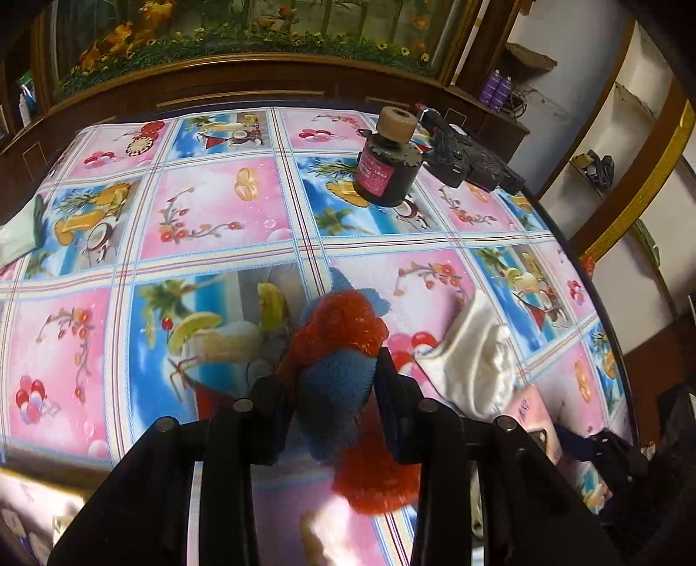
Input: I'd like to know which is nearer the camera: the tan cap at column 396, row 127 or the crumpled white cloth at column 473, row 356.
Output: crumpled white cloth
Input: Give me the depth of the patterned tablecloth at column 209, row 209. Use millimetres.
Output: 205
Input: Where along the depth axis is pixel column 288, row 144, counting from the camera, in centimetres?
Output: 28.2
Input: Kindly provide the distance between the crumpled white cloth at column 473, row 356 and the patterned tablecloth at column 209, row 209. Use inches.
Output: 9.1
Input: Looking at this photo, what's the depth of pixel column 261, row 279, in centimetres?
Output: 18.0
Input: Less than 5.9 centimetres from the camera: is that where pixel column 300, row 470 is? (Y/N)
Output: N
